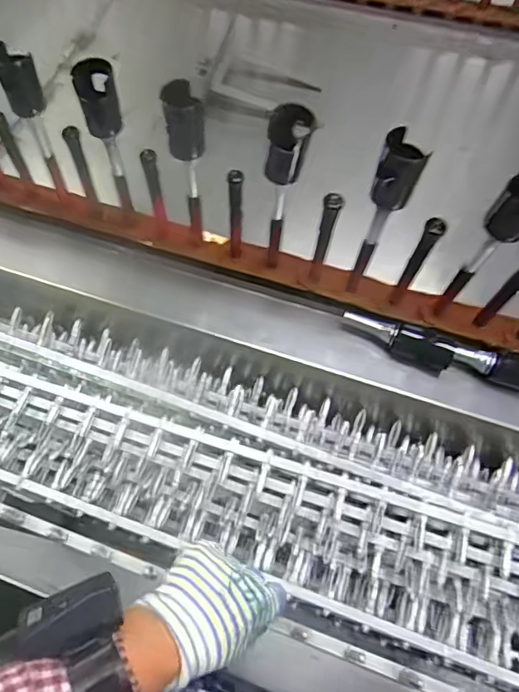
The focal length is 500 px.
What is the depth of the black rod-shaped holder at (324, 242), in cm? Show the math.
Edge pixels: (338, 193), (309, 278)
Physical size ≈ 10.5 cm
Size in the image = √((338 − 309)² + (278 − 193)²) = 90 px
Depth = focal length × physical size / size in the image = 500 × 10.5 / 90 = 58.3 cm
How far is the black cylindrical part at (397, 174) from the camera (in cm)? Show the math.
Edge pixels: (406, 128), (371, 200)
Physical size ≈ 7.6 cm
Size in the image = √((406 − 371)² + (200 − 128)²) = 80 px
Depth = focal length × physical size / size in the image = 500 × 7.6 / 80 = 47.5 cm
